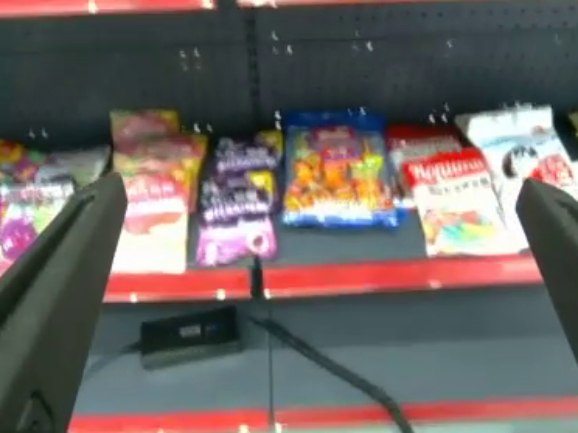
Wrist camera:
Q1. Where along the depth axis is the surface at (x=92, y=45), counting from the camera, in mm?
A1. 757 mm

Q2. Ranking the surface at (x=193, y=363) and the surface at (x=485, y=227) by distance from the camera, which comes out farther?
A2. the surface at (x=193, y=363)

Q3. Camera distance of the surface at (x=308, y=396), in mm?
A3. 966 mm

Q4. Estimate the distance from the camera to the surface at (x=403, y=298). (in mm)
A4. 1097 mm

